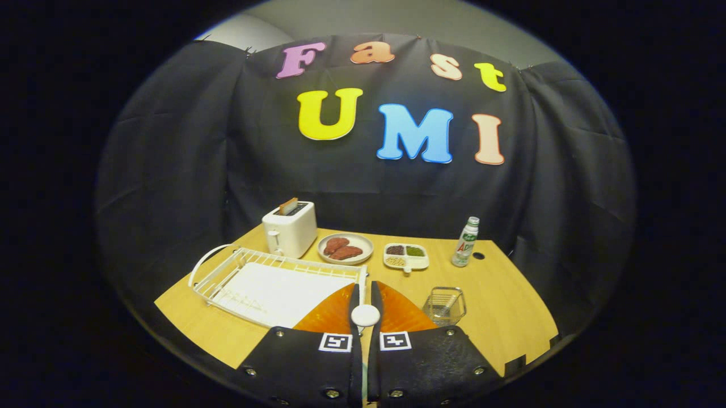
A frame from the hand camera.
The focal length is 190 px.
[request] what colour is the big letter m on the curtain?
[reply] blue
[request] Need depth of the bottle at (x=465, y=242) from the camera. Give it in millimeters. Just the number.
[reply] 507
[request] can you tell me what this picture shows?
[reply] a fisheye view from a gripper over a wooden table with a toaster, a white rack, a plate of reddish-brown food, a divided dish and a bottle, with colourful letters on a black curtain behind.
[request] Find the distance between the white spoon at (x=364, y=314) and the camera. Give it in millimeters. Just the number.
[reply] 88
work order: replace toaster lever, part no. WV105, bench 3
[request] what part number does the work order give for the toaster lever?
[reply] WV105
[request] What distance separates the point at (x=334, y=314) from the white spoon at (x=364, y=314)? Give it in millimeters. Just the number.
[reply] 17
